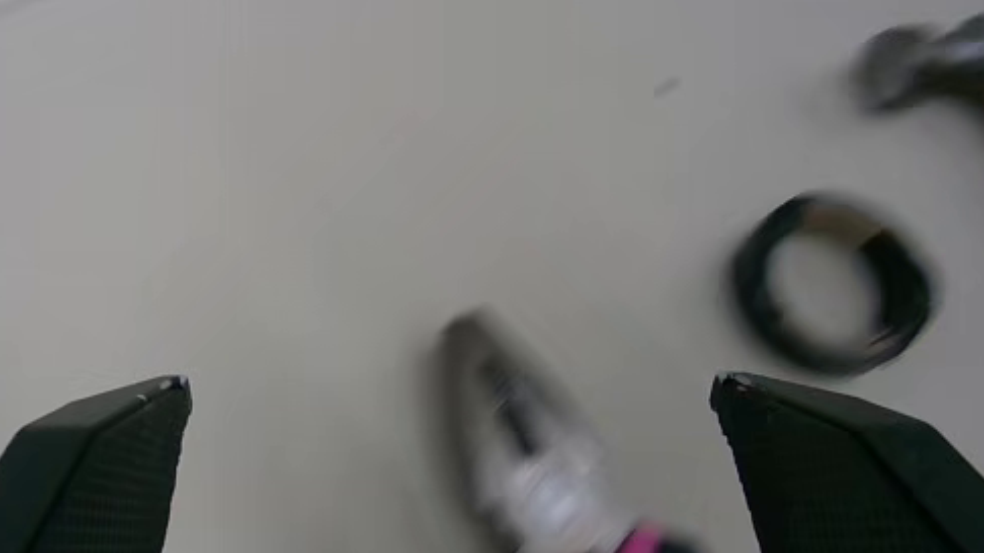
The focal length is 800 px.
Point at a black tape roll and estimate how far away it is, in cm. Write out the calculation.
Position in the image: (814, 213)
Endpoints: (763, 220), (898, 354)
Size in pixels = √((898 − 763)² + (354 − 220)²) = 190 px
Real size ≈ 4.1 cm
Distance from the camera = focal length × real size ÷ size in pixels = 800 × 4.1 ÷ 190 = 17.3 cm
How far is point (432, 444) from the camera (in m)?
0.164
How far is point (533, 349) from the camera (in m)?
0.172
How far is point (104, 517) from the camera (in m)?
0.074
